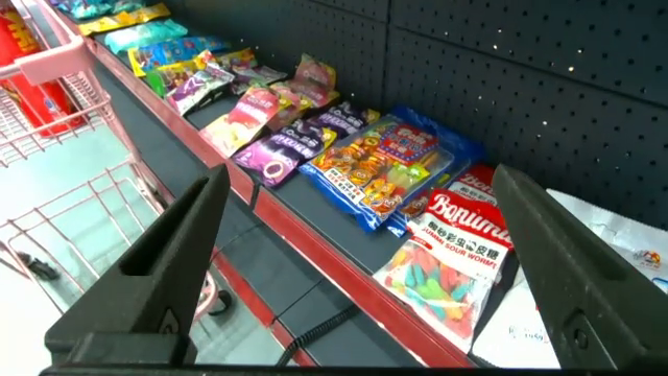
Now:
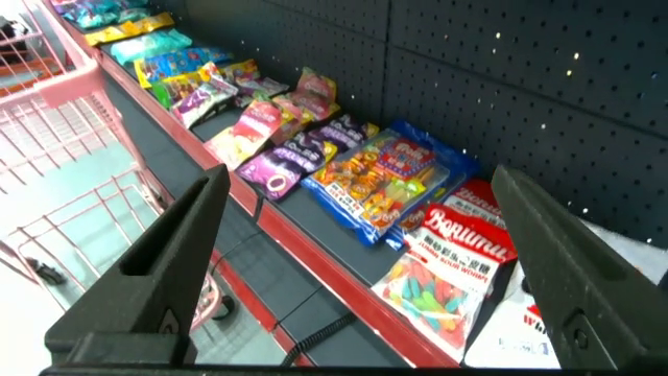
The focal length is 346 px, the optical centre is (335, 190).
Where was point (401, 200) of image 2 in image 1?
[403, 185]
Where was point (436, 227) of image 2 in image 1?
[441, 212]
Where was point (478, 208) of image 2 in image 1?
[484, 194]
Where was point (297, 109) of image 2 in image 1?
[295, 95]
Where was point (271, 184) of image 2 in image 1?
[268, 170]
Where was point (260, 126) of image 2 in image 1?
[257, 113]
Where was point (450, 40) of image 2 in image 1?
[454, 18]
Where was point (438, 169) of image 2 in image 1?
[442, 154]
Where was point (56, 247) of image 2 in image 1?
[49, 241]
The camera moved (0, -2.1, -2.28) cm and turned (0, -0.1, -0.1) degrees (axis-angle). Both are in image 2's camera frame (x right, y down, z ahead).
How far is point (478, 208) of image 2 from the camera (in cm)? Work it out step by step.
In image 1: (484, 194)
Lens distortion: small
Without the rotation = (484, 194) rotated by (0, 0.1, 0.1) degrees = (485, 194)
Shift in y = 194 - 208 = -14 px
Pixels from centre = 194 - 190 = 4 px
Depth = (focal length * move down - pixels from centre * move ahead) / shift = (346 * (-2.1) - 4 * (-2.28)) / (-14) = (-726.6 - (-9.12)) / (-14) = -717.48 / (-14) = 51.2 cm
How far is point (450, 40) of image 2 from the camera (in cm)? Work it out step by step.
In image 1: (454, 18)
Lens distortion: small
Without the rotation = (454, 18) rotated by (0, 0.1, 0.1) degrees = (455, 18)
Shift in y = 18 - 40 = -22 px
Pixels from centre = 18 - 190 = -172 px
Depth = (focal length * move down - pixels from centre * move ahead) / shift = (346 * (-2.1) - (-172) * (-2.28)) / (-22) = (-726.6 - 392.16) / (-22) = -1118.76 / (-22) = 50.9 cm
